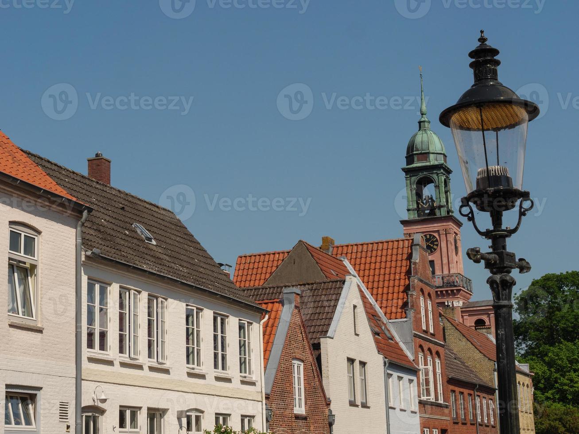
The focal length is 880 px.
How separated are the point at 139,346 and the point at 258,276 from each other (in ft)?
64.4

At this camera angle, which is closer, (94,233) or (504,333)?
(504,333)

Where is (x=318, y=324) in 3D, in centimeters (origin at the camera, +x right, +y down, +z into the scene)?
(101, 379, 3106)

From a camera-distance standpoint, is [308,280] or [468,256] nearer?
[468,256]

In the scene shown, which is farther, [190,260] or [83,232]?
[190,260]

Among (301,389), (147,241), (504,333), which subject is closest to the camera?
(504,333)

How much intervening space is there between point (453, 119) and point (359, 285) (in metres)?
31.9

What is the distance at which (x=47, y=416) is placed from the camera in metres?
17.0

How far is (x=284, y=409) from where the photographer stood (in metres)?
27.4

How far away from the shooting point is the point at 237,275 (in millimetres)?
41250

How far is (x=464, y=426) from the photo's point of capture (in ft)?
155

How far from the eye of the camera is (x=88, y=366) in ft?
61.4

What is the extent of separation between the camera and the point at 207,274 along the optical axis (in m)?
25.9

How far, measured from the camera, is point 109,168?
26.7 meters

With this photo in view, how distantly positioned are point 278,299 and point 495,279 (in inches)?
855

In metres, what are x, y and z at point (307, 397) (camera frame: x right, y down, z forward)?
(0.59, 5.84, 28.48)

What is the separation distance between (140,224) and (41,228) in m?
7.17

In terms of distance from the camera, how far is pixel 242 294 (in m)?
26.9

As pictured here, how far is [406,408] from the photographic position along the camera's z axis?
37.6 m

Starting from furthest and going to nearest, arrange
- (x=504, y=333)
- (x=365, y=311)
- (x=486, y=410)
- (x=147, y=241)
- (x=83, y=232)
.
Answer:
1. (x=486, y=410)
2. (x=365, y=311)
3. (x=147, y=241)
4. (x=83, y=232)
5. (x=504, y=333)

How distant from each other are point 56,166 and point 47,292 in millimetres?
6156

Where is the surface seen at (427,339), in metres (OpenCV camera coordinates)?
(6.49, 5.73, 41.47)

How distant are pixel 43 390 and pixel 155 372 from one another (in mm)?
4663
